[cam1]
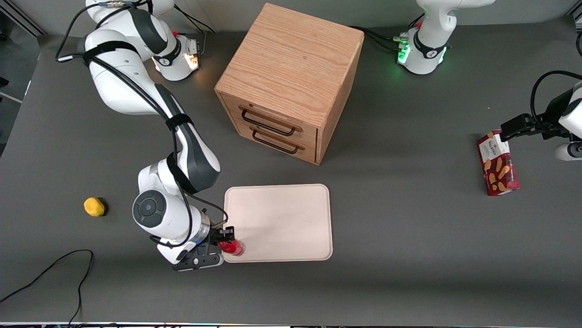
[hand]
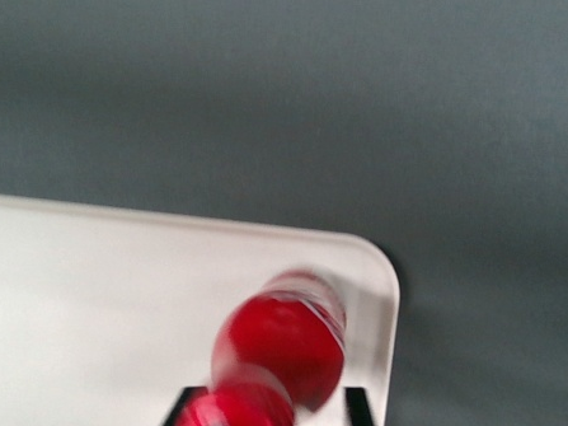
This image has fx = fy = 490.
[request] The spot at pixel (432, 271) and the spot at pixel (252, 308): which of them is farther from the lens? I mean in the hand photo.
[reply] The spot at pixel (432, 271) is further away.
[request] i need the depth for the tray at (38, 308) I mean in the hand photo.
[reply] 0.330 meters from the camera.
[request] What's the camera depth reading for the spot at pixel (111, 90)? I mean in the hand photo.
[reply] That's 0.329 meters.
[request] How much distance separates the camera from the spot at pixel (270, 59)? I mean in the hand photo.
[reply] It's roughly 0.314 meters from the lens.
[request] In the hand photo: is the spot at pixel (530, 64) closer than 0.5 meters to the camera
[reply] yep
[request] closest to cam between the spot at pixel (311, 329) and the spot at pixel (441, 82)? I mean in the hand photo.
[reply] I'd say the spot at pixel (311, 329).
